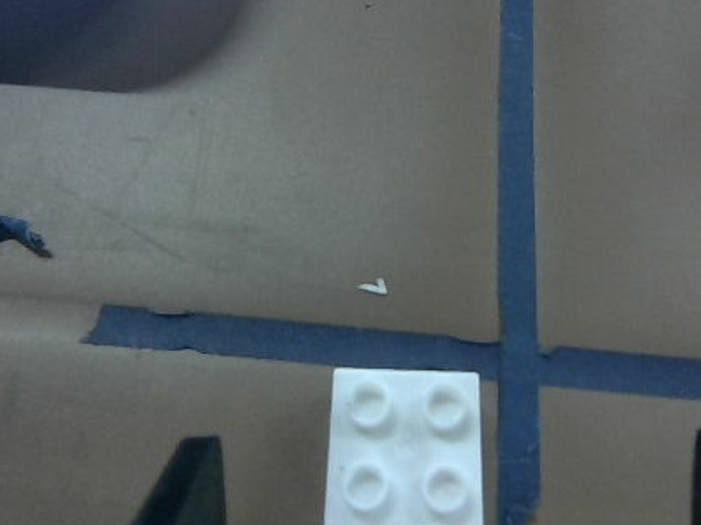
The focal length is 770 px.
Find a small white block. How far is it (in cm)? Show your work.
Position in the image: (406, 427)
Edge pixels: (329, 450), (480, 453)
Size in the image = √((480 − 329)² + (453 − 450)²) = 151 px
True size ≈ 3.1 cm
Depth = focal length × true size / size in the image = 770 × 3.1 / 151 = 15.8 cm
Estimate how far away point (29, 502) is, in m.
0.170
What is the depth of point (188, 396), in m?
0.182
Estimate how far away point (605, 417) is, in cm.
18.3
